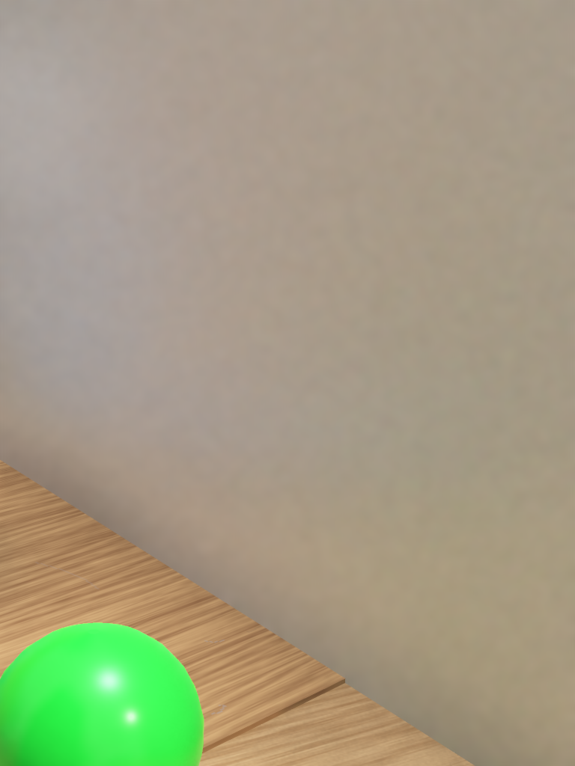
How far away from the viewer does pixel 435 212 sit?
0.876 feet

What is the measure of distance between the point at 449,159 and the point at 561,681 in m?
0.103

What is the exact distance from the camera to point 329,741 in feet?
0.933

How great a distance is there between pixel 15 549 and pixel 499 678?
0.173m

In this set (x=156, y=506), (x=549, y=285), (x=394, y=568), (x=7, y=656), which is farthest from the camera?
(x=156, y=506)

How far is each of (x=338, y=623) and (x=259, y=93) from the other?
12.6 cm

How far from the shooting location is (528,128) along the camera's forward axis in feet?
0.798

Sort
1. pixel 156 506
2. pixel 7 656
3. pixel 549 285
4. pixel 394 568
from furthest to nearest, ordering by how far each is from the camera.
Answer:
pixel 156 506 > pixel 7 656 > pixel 394 568 > pixel 549 285

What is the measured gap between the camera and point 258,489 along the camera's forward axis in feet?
1.096

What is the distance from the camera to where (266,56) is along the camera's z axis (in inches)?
12.20

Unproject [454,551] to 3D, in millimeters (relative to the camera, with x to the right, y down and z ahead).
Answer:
(34, 35, 274)

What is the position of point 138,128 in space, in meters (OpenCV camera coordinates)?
(-0.041, -0.070, 0.365)

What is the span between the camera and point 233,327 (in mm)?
335

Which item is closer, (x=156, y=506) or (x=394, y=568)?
(x=394, y=568)

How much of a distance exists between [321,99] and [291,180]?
2.2 cm

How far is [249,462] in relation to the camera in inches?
13.24

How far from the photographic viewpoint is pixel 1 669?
31.2cm

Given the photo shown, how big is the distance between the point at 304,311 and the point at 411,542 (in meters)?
0.060

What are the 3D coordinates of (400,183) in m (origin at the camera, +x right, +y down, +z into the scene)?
(0.023, -0.041, 0.275)

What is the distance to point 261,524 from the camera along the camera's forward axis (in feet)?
1.098

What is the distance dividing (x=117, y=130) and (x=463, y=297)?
15.0 centimetres

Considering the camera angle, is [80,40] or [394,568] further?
[80,40]
